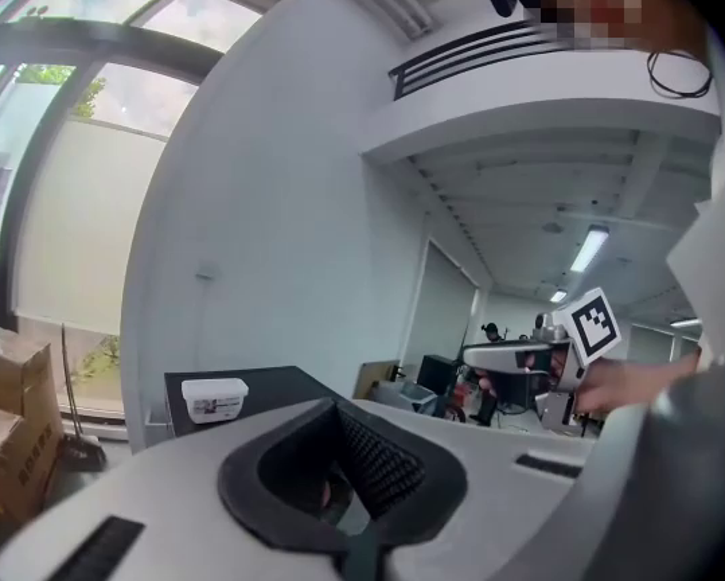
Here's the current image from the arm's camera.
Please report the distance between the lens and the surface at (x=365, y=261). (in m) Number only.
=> 1.62
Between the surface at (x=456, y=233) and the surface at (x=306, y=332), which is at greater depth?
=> surface at (x=456, y=233)
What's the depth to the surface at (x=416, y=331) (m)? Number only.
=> 2.69
